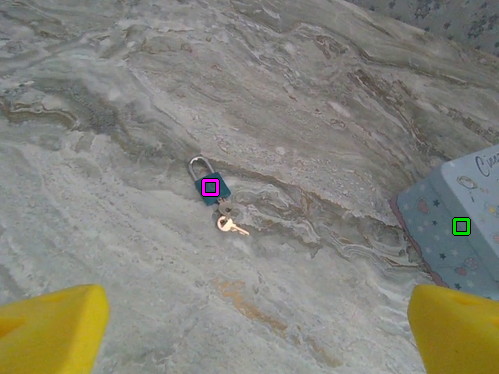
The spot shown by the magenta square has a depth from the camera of 28cm.
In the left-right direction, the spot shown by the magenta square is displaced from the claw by 4cm to the left.
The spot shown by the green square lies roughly 25cm from the fingertips.
